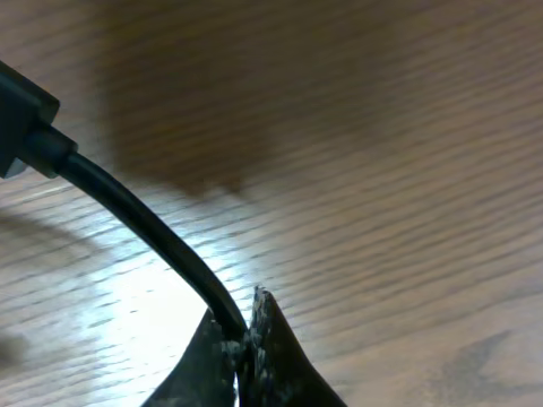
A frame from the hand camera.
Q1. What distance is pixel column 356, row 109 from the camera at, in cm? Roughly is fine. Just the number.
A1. 13

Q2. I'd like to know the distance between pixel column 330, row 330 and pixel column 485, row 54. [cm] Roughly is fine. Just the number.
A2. 12

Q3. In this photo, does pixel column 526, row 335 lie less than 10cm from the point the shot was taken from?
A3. no

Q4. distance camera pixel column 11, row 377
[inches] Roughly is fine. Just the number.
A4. 5

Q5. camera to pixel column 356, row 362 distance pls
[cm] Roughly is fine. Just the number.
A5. 16

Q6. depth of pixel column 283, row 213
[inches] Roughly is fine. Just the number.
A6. 5

